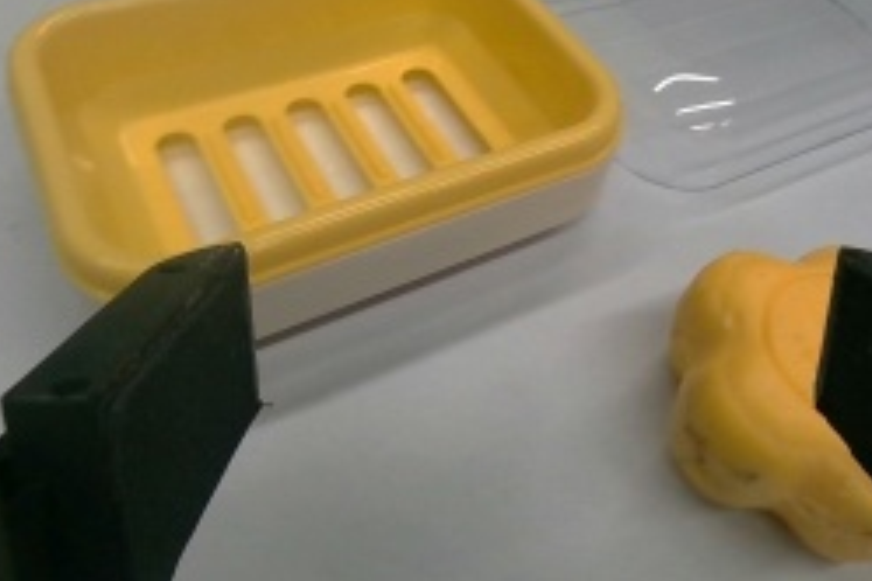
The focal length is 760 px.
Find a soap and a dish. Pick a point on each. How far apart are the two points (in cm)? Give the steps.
Soap: pixel (754, 386), depth ≈ 13.9 cm
Dish: pixel (54, 155), depth ≈ 15.3 cm
Difference in the image plane ≈ 14.3 cm
Depth difference = 15.3 - 13.9 = 1.4 cm
Distance = √(difference in the image plane² + depth difference²) = √(14.3² + 1.4²) = 14.4 cm
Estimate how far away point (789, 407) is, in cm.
13.6
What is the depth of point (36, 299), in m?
0.17
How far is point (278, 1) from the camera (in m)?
0.20
